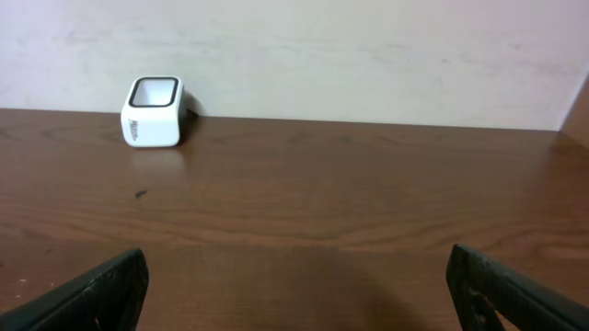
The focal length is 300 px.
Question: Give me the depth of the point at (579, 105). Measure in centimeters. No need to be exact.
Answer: roughly 57 centimeters

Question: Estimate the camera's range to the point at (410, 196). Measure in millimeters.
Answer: roughly 404 millimeters

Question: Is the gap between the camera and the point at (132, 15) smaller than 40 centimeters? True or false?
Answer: false

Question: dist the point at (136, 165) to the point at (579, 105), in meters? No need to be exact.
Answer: roughly 0.81 meters

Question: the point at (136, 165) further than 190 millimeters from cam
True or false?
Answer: true

